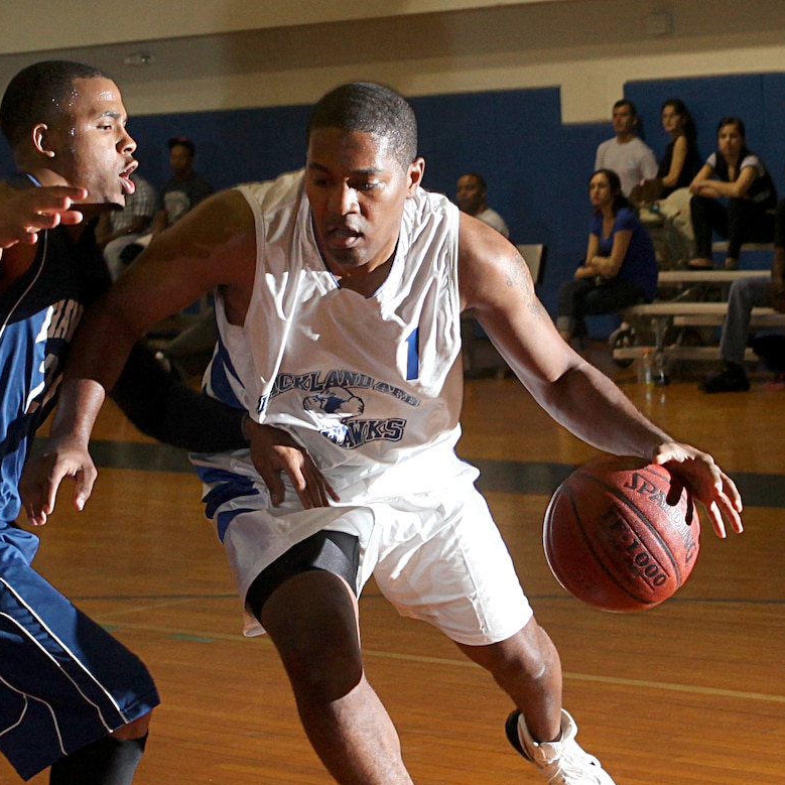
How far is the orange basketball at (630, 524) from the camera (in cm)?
314.5
